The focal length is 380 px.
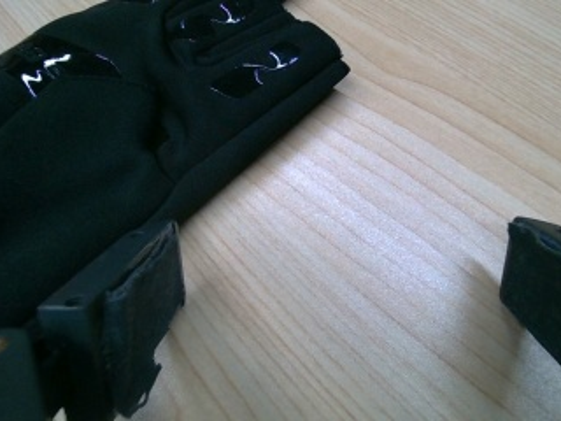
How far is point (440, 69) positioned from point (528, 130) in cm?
3.8

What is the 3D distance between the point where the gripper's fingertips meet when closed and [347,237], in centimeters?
0.5

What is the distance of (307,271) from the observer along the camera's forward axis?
0.110 metres

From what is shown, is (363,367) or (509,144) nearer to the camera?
(363,367)

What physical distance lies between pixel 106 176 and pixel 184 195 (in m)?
0.022

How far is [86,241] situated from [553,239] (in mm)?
106

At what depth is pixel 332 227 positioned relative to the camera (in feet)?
0.380

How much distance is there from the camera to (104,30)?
0.415 feet

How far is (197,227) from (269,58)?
5.9 cm

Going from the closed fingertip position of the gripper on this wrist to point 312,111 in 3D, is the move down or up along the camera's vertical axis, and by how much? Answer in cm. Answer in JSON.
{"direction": "up", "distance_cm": 4.2}

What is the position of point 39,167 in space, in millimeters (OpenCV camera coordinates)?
(-62, -11, 103)

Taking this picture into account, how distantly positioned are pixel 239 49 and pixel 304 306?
0.086 m

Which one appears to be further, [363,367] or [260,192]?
[260,192]

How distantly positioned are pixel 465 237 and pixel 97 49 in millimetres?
127

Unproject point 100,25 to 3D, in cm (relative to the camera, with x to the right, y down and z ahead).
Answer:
(-5.8, -6.0, 12.7)

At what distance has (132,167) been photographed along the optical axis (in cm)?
10.7

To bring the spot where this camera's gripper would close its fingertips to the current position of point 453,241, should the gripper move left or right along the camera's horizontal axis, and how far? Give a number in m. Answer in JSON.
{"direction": "right", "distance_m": 0.035}

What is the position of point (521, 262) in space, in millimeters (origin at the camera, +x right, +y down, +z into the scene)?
(53, 11, 80)

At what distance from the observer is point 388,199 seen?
0.387 ft

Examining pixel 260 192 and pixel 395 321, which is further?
pixel 260 192

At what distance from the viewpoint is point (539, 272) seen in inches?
2.92

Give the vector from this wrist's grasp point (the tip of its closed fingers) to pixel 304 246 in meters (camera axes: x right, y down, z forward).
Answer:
(-0.010, 0.004, 0.002)

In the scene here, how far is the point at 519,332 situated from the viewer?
0.100 metres

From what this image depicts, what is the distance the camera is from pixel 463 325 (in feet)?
0.330

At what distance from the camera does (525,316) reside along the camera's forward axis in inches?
3.14
